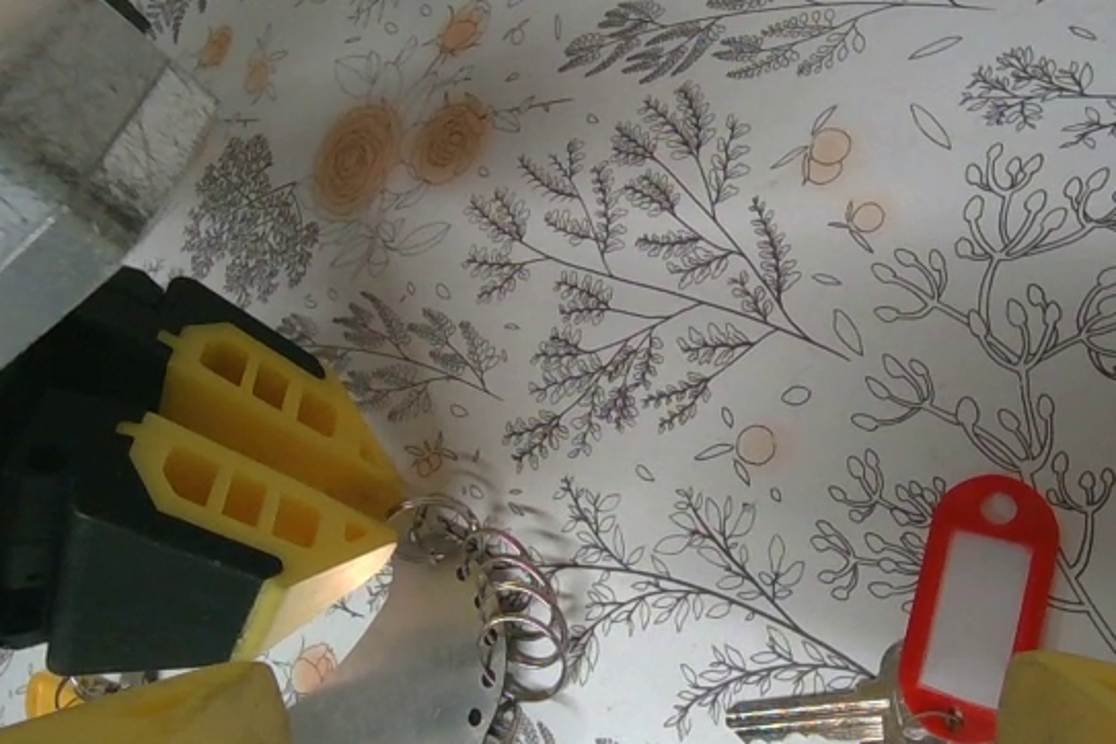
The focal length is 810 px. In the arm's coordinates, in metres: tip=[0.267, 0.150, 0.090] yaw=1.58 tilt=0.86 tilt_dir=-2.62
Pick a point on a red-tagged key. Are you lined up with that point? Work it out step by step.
Red-tagged key: pixel (989, 555)
Where the gripper would land if lowered straight down: (834, 662)
Error right in the picture ≈ 0.031 m
Error up in the picture ≈ 0.020 m
Picture right, in the arm's axes = (cos(yaw), sin(yaw)) = (cos(1.58), sin(1.58)) = (-0.009, 1.000)
Picture up, in the arm's axes = (-sin(yaw), cos(yaw)) = (-1.000, -0.009)
Move = error right × picture right + error up × picture up = 0.031 × (-0.009, 1.000) + 0.020 × (-1.000, -0.009) = (-0.020, 0.031) m
Target = tip + move = (0.267, 0.150) + (-0.020, 0.031) = (0.247, 0.181) m
Distance to move = √((-0.020)² + 0.031²) = 0.037 m
Lined up (within 0.02 m)? 0.037 ≥ 0.02, so no
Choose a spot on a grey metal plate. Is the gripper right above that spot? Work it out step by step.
Grey metal plate: pixel (383, 730)
Where the gripper would land if lowered straight down: (834, 662)
Error right in the picture ≈ -0.121 m
Error up in the picture ≈ -0.018 m
Picture right, in the arm's axes = (cos(yaw), sin(yaw)) = (cos(1.58), sin(1.58)) = (-0.009, 1.000)
Picture up, in the arm's axes = (-sin(yaw), cos(yaw)) = (-1.000, -0.009)
Move = error right × picture right + error up × picture up = -0.121 × (-0.009, 1.000) + (-0.018) × (-1.000, -0.009) = (0.019, -0.121) m
Target = tip + move = (0.267, 0.150) + (0.019, -0.121) = (0.286, 0.029) m
Distance to move = √(0.019² + (-0.121)²) = 0.122 m
Lined up (within 0.02 m)? 0.122 ≥ 0.02, so no
